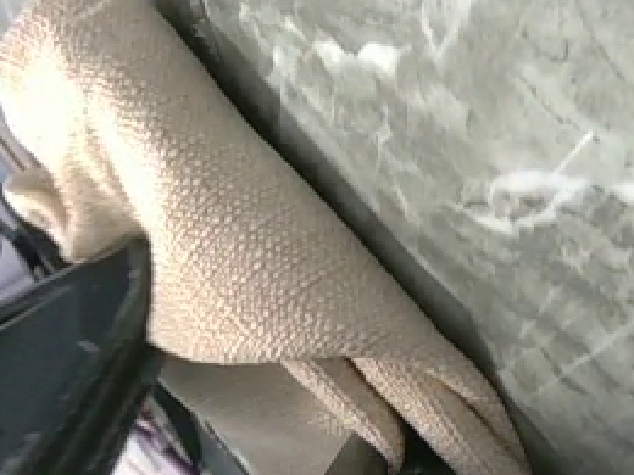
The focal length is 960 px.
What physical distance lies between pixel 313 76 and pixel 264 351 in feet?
0.12

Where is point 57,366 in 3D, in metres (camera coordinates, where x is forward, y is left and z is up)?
(0.153, 0.040, -0.020)

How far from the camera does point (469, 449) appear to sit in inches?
4.62

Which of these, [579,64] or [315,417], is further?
[315,417]

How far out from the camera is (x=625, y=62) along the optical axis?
0.224 ft

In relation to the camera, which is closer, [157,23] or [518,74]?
[518,74]

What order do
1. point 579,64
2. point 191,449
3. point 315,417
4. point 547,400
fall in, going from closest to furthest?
point 579,64 < point 547,400 < point 315,417 < point 191,449

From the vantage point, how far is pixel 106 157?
0.14 meters

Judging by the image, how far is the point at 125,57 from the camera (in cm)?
13.8

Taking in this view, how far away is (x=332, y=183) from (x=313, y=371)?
0.084 ft

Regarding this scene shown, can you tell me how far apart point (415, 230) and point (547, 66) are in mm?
43

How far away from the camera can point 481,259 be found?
0.345ft

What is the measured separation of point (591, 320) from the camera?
0.299 feet

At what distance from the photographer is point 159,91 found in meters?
0.14

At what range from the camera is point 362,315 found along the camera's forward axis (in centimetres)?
12.0

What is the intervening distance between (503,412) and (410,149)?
0.04 metres

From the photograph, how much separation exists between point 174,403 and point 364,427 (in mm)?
347

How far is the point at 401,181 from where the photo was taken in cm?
11.3

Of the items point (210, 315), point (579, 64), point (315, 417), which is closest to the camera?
point (579, 64)

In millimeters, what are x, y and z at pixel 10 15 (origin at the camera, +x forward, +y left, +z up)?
(276, 81, 59)

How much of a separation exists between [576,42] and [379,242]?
0.197 ft

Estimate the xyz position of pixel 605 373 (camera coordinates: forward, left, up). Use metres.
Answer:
(0.094, -0.029, -0.014)
